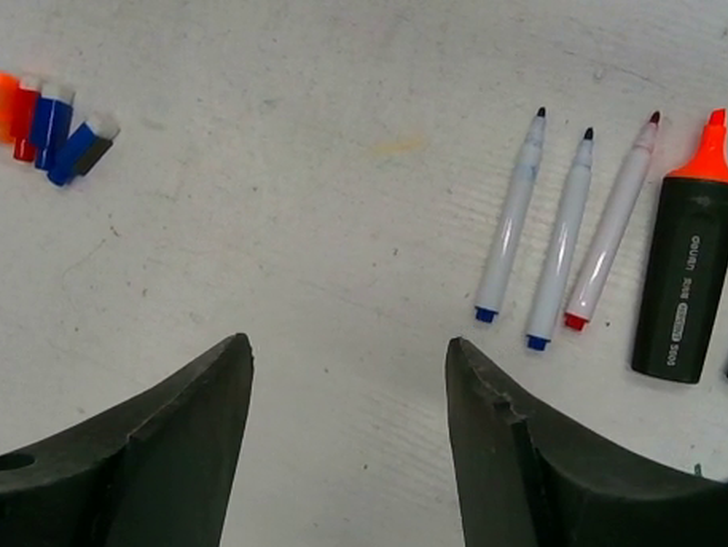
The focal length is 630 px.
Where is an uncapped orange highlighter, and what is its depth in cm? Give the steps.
Position in the image: (688, 275)
Edge pixels: (659, 378), (721, 109)
Apparent size = sqrt((721 - 659)^2 + (378 - 109)^2) = 276 px
True size: about 10.0 cm
Distance from the camera = focal length * true size / apparent size = 630 * 10.0 / 276 = 22.8 cm
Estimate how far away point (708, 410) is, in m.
0.231
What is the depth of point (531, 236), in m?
0.247
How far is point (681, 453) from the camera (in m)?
0.233
